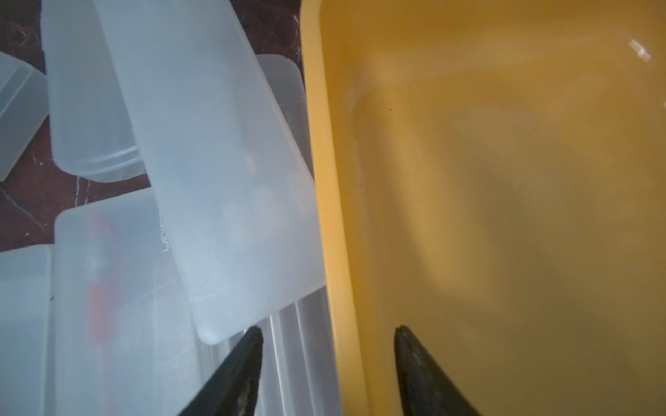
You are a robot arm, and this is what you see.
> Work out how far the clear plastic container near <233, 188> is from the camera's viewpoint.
113 mm
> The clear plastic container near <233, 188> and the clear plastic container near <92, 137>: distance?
113 mm
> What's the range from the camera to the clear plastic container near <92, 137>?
147 mm
